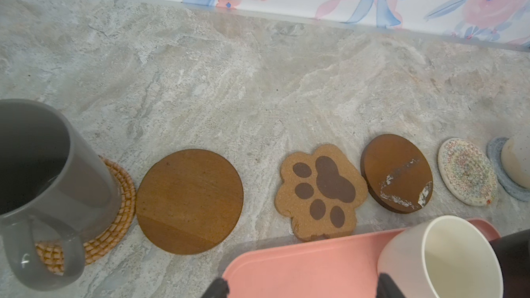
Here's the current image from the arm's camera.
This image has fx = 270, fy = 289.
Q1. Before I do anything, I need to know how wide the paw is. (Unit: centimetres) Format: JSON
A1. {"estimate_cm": 12.0}

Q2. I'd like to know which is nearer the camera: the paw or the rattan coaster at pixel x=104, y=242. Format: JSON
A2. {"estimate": "rattan coaster"}

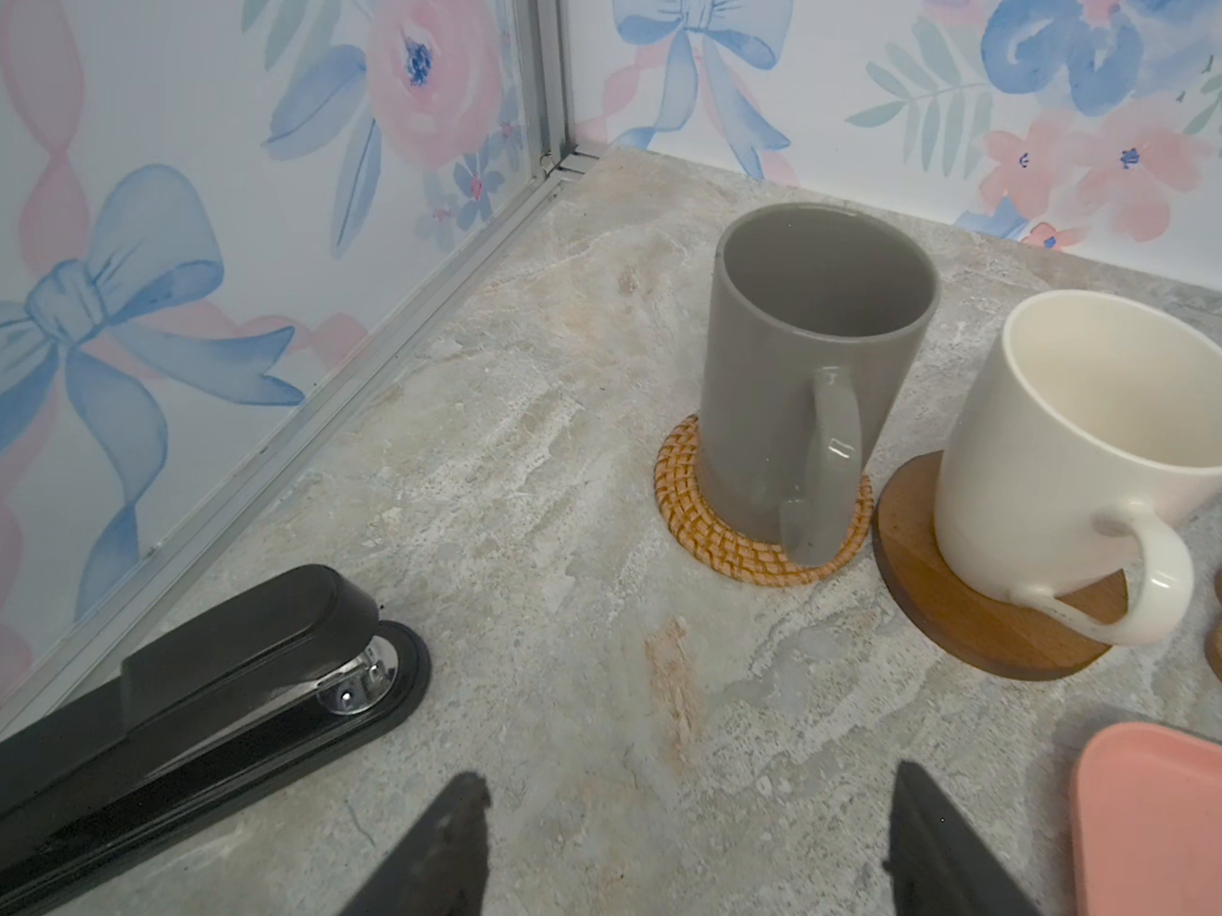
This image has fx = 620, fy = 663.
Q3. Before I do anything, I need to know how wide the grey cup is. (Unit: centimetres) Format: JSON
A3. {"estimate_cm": 6.8}

